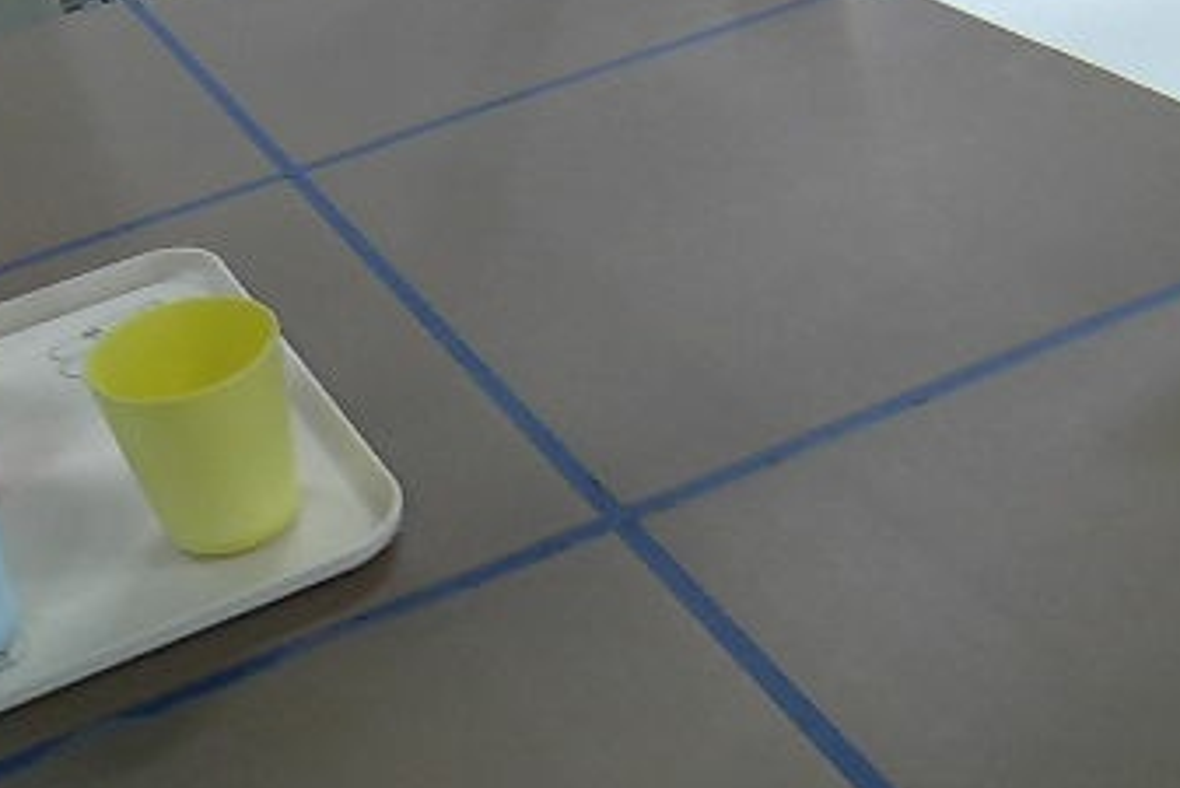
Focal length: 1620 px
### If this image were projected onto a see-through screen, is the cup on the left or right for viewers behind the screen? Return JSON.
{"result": "right"}

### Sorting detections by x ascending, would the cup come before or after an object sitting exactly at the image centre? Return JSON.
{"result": "before"}

